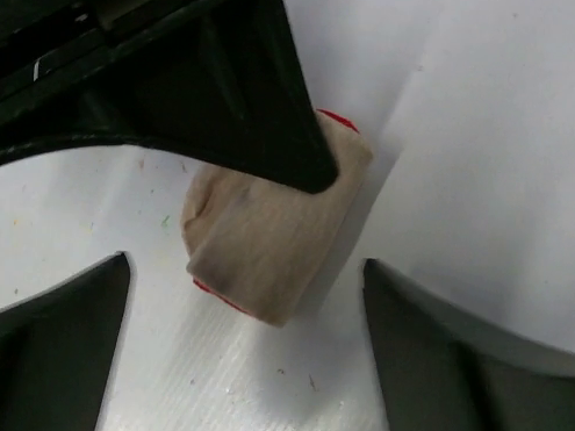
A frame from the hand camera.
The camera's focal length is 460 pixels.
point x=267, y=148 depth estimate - 15.8 cm
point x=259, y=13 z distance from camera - 14.0 cm
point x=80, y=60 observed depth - 11.5 cm
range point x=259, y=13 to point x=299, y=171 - 5.5 cm
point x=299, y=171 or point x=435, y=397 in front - Point x=435, y=397
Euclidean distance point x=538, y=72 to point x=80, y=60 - 18.1 cm
